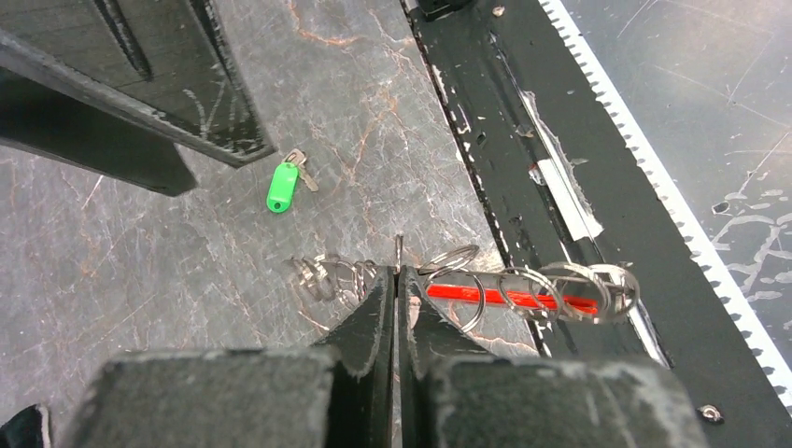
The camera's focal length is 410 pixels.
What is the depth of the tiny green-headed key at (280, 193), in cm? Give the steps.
Actual size ≈ 4.8 cm
Edges: (275, 212), (289, 163)
Size in the image = sqrt((289 - 275)^2 + (212 - 163)^2) = 51 px
Depth = focal length * actual size / size in the image = 410 * 4.8 / 51 = 38.6 cm
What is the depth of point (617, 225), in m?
0.286
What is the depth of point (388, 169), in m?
0.356
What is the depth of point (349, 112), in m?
0.388
